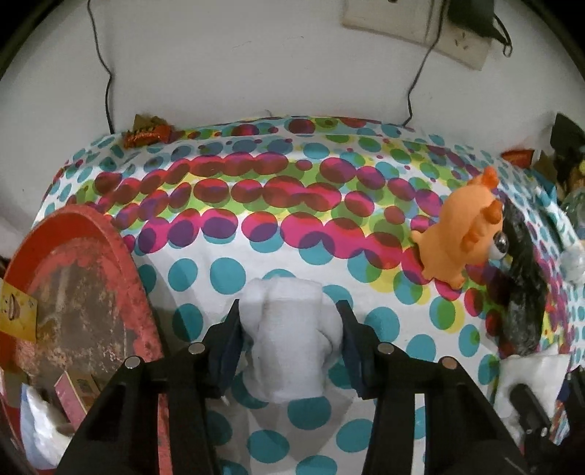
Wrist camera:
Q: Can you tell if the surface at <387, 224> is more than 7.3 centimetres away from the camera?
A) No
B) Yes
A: B) Yes
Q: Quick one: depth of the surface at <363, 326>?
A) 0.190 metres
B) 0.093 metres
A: B) 0.093 metres
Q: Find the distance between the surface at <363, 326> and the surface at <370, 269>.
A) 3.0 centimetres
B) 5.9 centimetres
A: B) 5.9 centimetres
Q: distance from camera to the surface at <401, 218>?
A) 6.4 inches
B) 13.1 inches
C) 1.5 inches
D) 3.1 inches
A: A) 6.4 inches
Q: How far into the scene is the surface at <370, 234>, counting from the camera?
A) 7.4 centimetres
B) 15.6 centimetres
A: B) 15.6 centimetres
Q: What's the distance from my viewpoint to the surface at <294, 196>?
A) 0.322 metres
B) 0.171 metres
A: B) 0.171 metres
